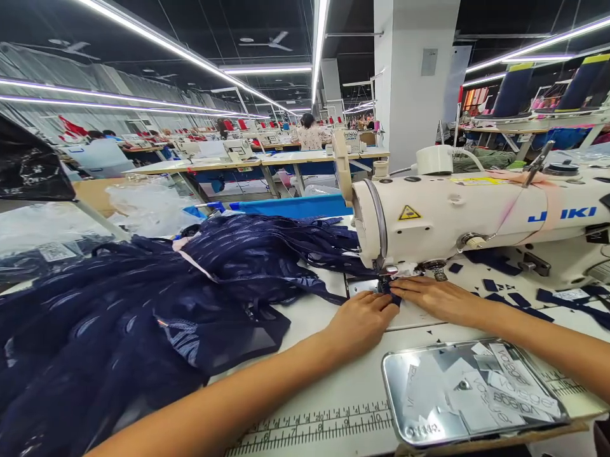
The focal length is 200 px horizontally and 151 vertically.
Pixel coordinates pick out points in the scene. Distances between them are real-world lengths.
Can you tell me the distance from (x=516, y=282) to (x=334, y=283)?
0.319m

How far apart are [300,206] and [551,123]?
0.804 m

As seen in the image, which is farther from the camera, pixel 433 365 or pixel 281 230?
pixel 281 230

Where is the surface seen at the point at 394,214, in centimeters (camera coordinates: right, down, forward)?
(7.9, -1.7, 16.7)

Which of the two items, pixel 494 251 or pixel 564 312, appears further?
pixel 494 251

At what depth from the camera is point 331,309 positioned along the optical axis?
1.039 feet

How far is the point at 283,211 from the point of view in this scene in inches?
32.85

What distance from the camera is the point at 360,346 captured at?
0.737 feet

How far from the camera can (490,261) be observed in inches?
12.46

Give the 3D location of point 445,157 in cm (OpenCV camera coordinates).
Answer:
(15.9, -11.0, 20.1)

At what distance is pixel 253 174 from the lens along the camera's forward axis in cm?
215.0

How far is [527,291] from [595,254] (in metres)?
0.123

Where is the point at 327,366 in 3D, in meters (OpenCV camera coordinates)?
(0.026, 0.203, 0.222)

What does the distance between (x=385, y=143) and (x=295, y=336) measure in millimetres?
2348

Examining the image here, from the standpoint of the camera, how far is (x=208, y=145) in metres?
1.994

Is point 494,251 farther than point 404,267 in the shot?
Yes

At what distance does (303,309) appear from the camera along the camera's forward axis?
0.333 m

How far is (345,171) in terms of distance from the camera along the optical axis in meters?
0.218

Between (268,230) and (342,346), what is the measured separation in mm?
274

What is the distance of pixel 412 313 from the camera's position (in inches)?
10.80

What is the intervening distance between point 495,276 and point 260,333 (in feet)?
1.320
